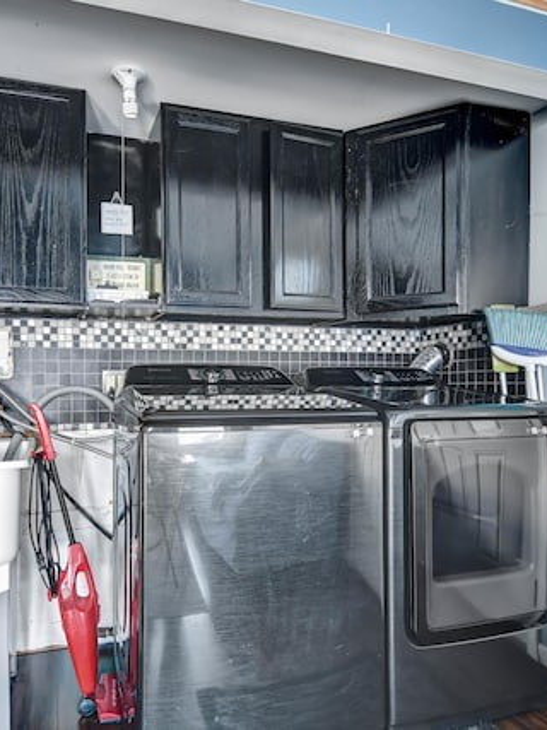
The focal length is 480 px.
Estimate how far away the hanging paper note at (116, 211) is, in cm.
233.0
